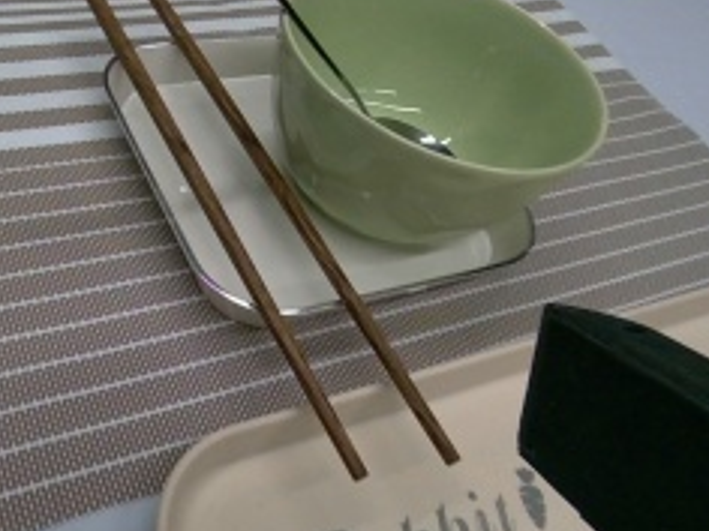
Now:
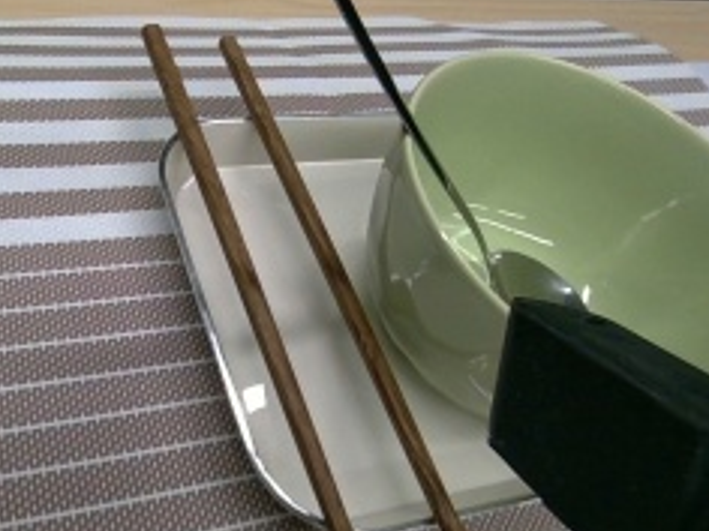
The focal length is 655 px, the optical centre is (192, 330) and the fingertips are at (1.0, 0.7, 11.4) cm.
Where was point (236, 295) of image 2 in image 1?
[174, 163]
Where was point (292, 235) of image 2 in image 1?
[219, 128]
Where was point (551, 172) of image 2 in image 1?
[412, 55]
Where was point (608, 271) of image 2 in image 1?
[465, 126]
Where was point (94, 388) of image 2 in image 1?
[69, 244]
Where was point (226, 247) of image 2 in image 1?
[162, 129]
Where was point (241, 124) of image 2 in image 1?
[167, 46]
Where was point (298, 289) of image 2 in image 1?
[227, 164]
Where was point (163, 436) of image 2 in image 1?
[127, 274]
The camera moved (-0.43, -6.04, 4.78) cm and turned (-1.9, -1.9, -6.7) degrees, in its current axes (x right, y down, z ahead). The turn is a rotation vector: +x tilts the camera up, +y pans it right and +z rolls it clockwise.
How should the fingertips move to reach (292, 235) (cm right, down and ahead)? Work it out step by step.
Same point in image 1: (219, 128)
Lens distortion: small
With the camera's turn undone = (219, 128) rotated by (1.9, 1.9, 6.7) degrees = (266, 109)
Parallax in y = 109 − 235 = -126 px
Pixels from centre = 109 − 330 = -221 px
Depth = (focal length × move down − pixels from centre × move ahead) ÷ parallax = (655 × (-6.04) − (-221) × 4.78) ÷ (-126) = (-3956.2 − (-1056.38)) ÷ (-126) = -2899.82 ÷ (-126) = 23.0 cm
Right of the camera = (x − centre x) × depth ÷ focal length = (292 − 192) × 23.0 ÷ 655 = 3.5 cm
Down from the camera = (y − centre y) × depth ÷ focal length = (235 − 330) × 23.0 ÷ 655 = -3.3 cm
Offset = (right, down, depth) − fingertips = (3.5, -3.3, 23.0) − (1.0, 0.7, 11.4) = (2.5, -4.0, 11.6) cm
Would the fingertips close on that exact spot? no
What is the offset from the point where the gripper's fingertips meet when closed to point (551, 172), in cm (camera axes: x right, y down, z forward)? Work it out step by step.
Same point in image 1: (412, 55)
Lens distortion: small
With the camera's turn undone = (412, 55) rotated by (1.9, 1.9, 6.7) degrees = (473, 55)
Parallax in y = 55 − 172 = -117 px
Pixels from centre = 55 − 330 = -275 px
Depth = (focal length × move down − pixels from centre × move ahead) ÷ parallax = (655 × (-6.04) − (-275) × 4.78) ÷ (-117) = (-3956.2 − (-1314.5)) ÷ (-117) = -2641.7 ÷ (-117) = 22.6 cm
Right of the camera = (x − centre x) × depth ÷ focal length = (551 − 192) × 22.6 ÷ 655 = 12.4 cm
Down from the camera = (y − centre y) × depth ÷ focal length = (172 − 330) × 22.6 ÷ 655 = -5.5 cm
Offset = (right, down, depth) − fingertips = (12.4, -5.5, 22.6) − (1.0, 0.7, 11.4) = (11.4, -6.2, 11.2) cm
Would the fingertips close on that exact spot? no
